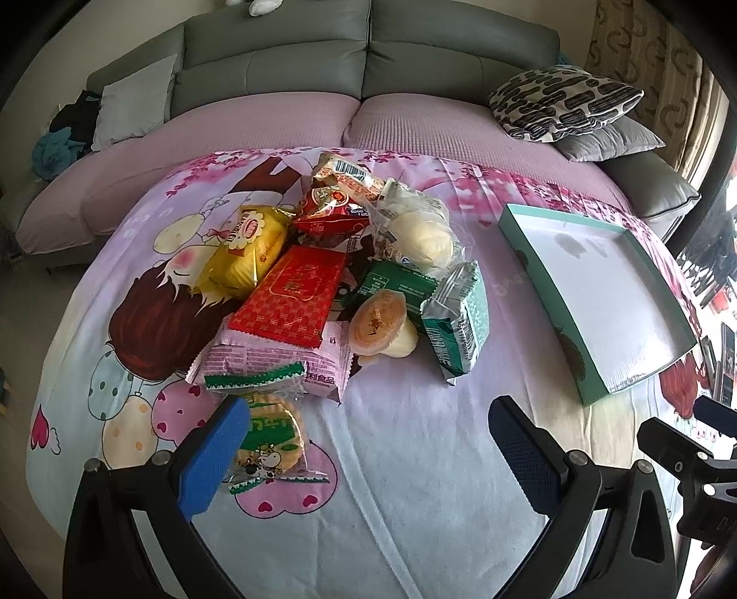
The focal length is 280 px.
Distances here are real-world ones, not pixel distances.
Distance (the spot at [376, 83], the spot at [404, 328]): 0.974 meters.
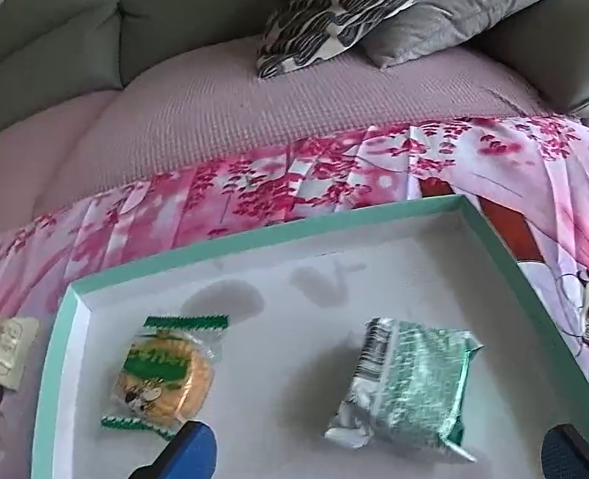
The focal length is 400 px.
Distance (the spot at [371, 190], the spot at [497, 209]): 0.104 meters.
